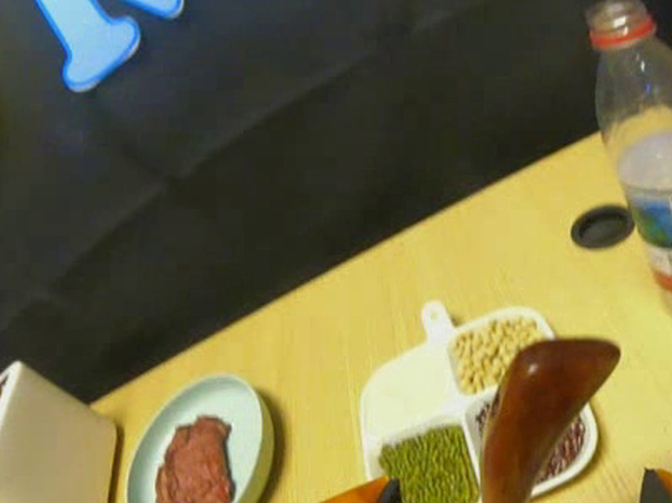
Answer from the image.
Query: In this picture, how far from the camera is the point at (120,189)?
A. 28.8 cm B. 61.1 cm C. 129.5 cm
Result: B
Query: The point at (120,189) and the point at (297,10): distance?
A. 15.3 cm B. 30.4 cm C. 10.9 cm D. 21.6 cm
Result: B
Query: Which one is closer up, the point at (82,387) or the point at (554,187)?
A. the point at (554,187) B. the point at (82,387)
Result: A
